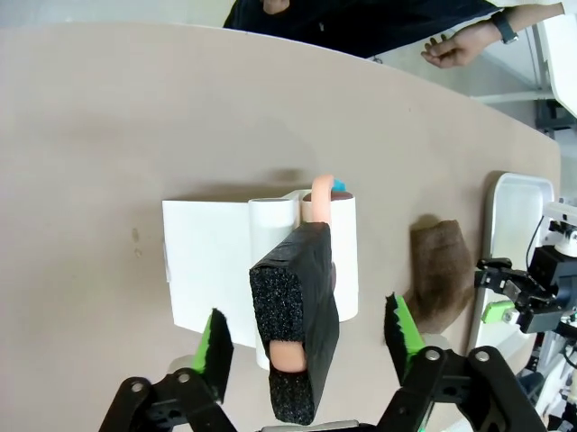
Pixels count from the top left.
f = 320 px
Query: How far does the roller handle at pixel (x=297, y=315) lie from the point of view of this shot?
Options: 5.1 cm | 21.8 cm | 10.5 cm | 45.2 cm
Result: 10.5 cm
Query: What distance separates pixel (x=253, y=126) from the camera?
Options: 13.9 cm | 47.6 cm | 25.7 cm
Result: 25.7 cm
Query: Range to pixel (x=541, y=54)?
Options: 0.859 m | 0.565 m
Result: 0.859 m
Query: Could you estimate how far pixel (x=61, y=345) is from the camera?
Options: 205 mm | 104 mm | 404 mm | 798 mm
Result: 205 mm
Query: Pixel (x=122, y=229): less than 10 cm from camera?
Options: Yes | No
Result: No
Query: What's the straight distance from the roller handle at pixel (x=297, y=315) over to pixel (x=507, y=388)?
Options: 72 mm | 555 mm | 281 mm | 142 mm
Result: 72 mm
